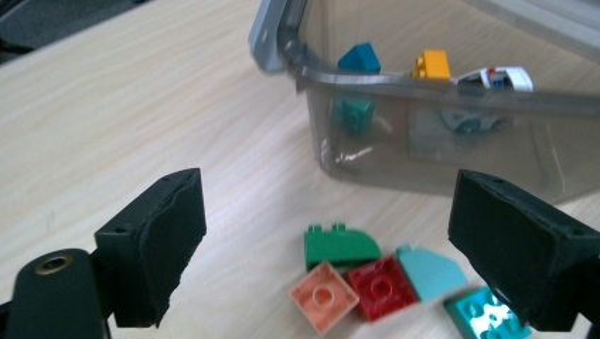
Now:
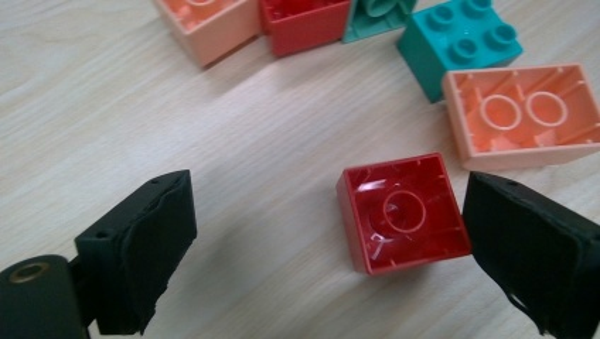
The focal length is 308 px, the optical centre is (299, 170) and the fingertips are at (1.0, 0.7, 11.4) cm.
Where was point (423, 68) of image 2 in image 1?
[465, 333]
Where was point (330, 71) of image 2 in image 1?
[402, 329]
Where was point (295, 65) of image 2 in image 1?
[378, 326]
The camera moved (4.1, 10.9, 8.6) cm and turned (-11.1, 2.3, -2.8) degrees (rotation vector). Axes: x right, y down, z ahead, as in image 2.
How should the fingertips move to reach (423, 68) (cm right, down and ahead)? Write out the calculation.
Same point in image 1: (465, 333)
Lens distortion: small
With the camera's turn undone = (465, 333) rotated by (11.1, -2.3, 2.8) degrees = (431, 267)
Shift in y = 267 - 68 = 199 px
Pixels from centre = 267 - 170 = 97 px
Depth = (focal length · move down - pixels from centre · move ahead) / shift = (308 · 10.9 - 97 · 8.6) / 199 = (3357.2 - 834.2) / 199 = 2523 / 199 = 12.7 cm
Right of the camera = (x - centre x) · depth / focal length = (423 - 299) · 12.7 / 308 = 5.1 cm
Down from the camera = (y - centre y) · depth / focal length = (68 - 170) · 12.7 / 308 = -4.2 cm
From the fingertips = (right, down, depth) - fingertips = (5.1, -4.2, 12.7) - (1.0, 0.7, 11.4) = (4.1, -4.9, 1.3) cm
Between the fingers? no
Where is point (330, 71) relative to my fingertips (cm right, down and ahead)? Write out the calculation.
Same point in image 1: (402, 329)
Lens distortion: small
With the camera's turn undone = (402, 329) rotated by (11.1, -2.3, 2.8) degrees = (375, 262)
Shift in y = 262 - 71 = 191 px
Pixels from centre = 262 - 170 = 92 px
Depth = (focal length · move down - pixels from centre · move ahead) / shift = (308 · 10.9 - 92 · 8.6) / 191 = (3357.2 - 791.2) / 191 = 2566 / 191 = 13.4 cm
Right of the camera = (x - centre x) · depth / focal length = (330 - 299) · 13.4 / 308 = 1.3 cm
Down from the camera = (y - centre y) · depth / focal length = (71 - 170) · 13.4 / 308 = -4.3 cm
From the fingertips = (right, down, depth) - fingertips = (1.3, -4.3, 13.4) - (1.0, 0.7, 11.4) = (0.3, -5.0, 2.0) cm
Between the fingers? no
